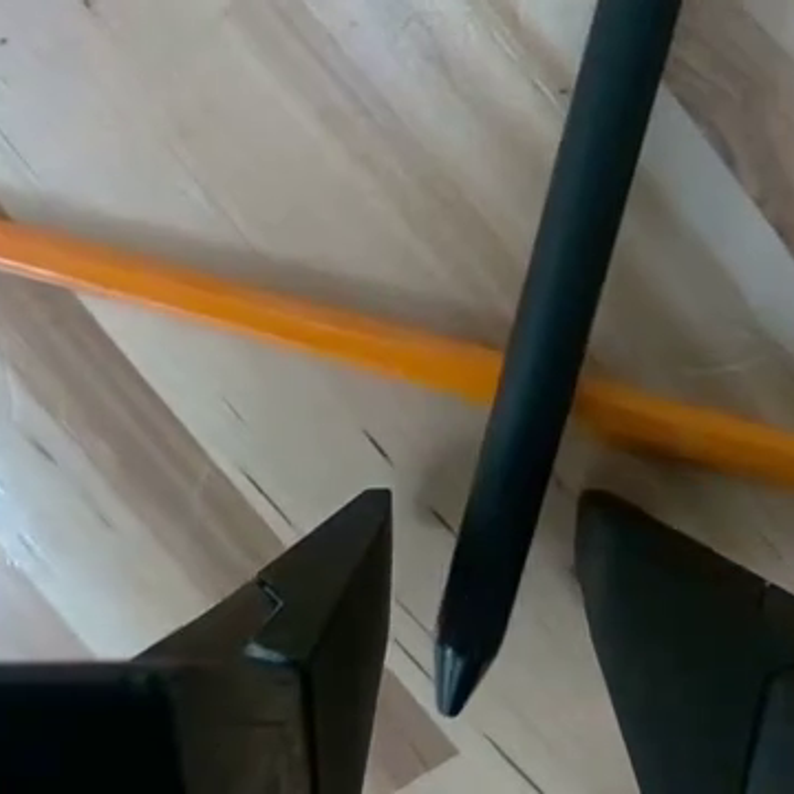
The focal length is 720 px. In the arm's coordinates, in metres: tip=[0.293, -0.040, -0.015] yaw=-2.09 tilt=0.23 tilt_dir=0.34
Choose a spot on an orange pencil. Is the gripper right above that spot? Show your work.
Orange pencil: pixel (431, 351)
Where the gripper would land: (501, 528)
Offset right in the picture ≈ -0.010 m
Offset up in the picture ≈ 0.028 m
Picture right, in the arm's axes = (cos(yaw), sin(yaw)) = (cos(-2.09), sin(-2.09)) = (-0.496, -0.868)
Picture up, in the arm's axes = (-sin(yaw), cos(yaw)) = (0.868, -0.496)
Move = offset right × picture right + offset up × picture up = -0.010 × (-0.496, -0.868) + 0.028 × (0.868, -0.496) = (0.029, -0.005) m
New position = tip + move = (0.293, -0.040) + (0.029, -0.005) = (0.322, -0.045) m
Distance to move = √(0.029² + (-0.005)²) = 0.029 m
Lined up (within 0.02 m)? 0.029 ≥ 0.02, so no
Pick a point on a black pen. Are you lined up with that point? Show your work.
Black pen: pixel (545, 351)
Where the gripper would land: (501, 528)
Offset right in the picture ≈ 0.006 m
Offset up in the picture ≈ 0.029 m
Picture right, in the arm's axes = (cos(yaw), sin(yaw)) = (cos(-2.09), sin(-2.09)) = (-0.496, -0.868)
Picture up, in the arm's axes = (-sin(yaw), cos(yaw)) = (0.868, -0.496)
Move = offset right × picture right + offset up × picture up = 0.006 × (-0.496, -0.868) + 0.029 × (0.868, -0.496) = (0.022, -0.020) m
New position = tip + move = (0.293, -0.040) + (0.022, -0.020) = (0.315, -0.060) m
Distance to move = √(0.022² + (-0.020)²) = 0.030 m
Lined up (within 0.02 m)? 0.030 ≥ 0.02, so no
